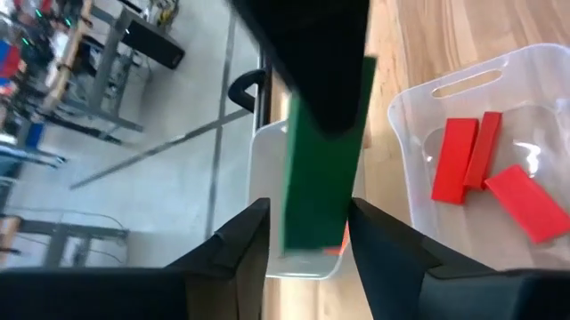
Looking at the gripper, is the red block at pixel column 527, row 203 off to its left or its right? Right, judging by the image.
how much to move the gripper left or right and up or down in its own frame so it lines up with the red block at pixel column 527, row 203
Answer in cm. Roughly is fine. It's 19 cm right and 6 cm down in the gripper's frame.
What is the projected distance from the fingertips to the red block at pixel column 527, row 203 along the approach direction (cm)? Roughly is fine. Something like 11 cm.
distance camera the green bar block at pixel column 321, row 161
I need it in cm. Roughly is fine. 9 cm or so.
